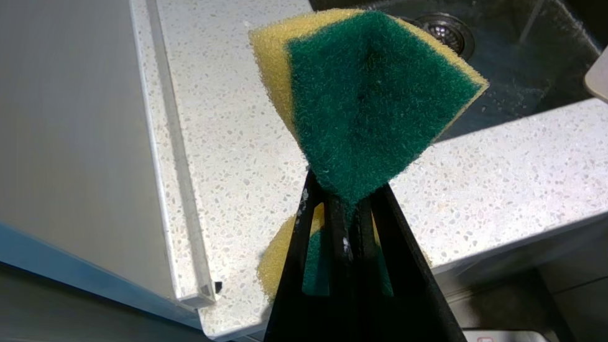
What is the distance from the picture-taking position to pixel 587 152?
33.9cm

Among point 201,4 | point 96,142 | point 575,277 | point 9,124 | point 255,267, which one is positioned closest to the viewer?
point 9,124

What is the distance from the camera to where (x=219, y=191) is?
0.338m

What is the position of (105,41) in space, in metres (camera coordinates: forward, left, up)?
(0.275, 0.134, 0.087)

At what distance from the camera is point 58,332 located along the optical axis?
193 millimetres

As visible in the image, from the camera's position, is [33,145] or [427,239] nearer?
[33,145]

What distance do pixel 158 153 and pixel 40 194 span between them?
16.6 centimetres

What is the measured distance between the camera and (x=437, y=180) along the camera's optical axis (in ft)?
1.095

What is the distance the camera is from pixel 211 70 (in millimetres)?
396

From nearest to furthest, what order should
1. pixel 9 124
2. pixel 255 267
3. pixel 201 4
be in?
pixel 9 124 → pixel 255 267 → pixel 201 4

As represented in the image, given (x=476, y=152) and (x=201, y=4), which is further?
(x=201, y=4)

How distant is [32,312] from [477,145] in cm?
32.9

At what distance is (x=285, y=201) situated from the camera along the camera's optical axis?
0.331 m

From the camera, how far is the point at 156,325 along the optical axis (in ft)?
0.942

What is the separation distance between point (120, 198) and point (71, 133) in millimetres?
46

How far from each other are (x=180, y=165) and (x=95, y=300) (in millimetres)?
136

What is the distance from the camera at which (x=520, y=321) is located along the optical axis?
984 millimetres

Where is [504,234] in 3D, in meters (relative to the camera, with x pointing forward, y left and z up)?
(0.310, -0.157, -0.050)

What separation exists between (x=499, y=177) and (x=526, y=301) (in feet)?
2.817

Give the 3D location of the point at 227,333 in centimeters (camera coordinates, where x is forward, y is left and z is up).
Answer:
(28.9, 5.6, -11.8)

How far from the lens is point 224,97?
1.250ft

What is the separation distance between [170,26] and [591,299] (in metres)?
0.986

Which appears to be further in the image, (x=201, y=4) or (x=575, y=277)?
(x=575, y=277)
